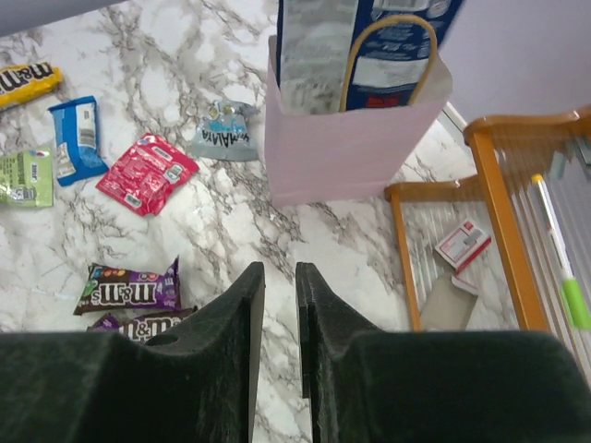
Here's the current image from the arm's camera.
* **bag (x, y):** <342, 152>
